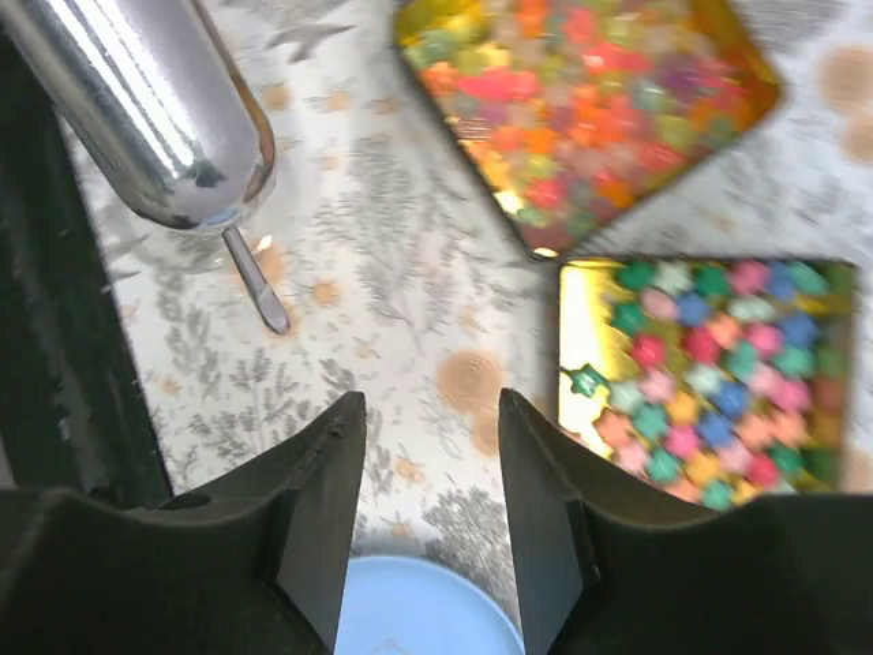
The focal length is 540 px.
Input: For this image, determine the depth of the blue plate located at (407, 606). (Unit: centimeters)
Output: About 39 cm
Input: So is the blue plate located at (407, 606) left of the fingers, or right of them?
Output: Left
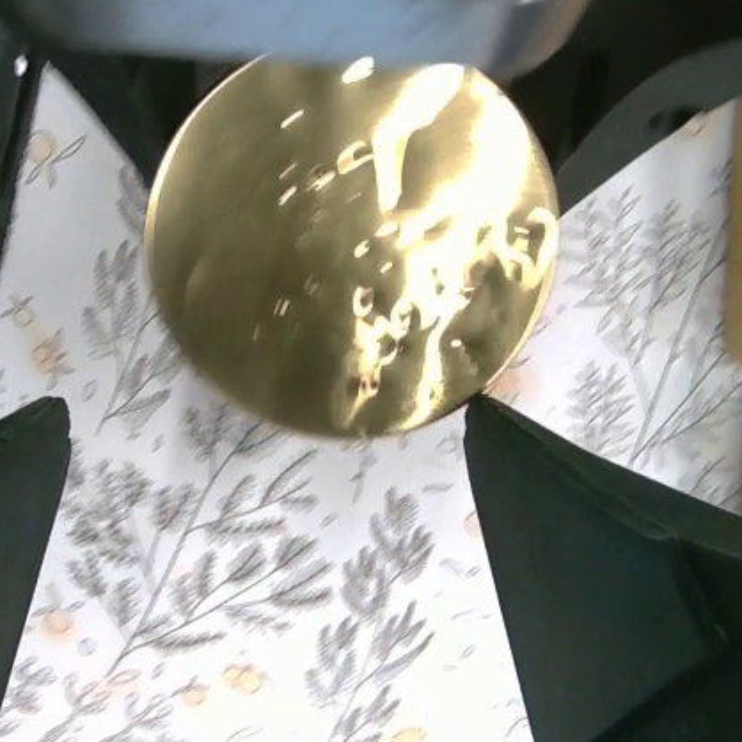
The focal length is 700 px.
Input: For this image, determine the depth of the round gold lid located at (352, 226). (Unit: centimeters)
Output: About 14 cm
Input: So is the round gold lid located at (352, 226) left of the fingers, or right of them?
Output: Right
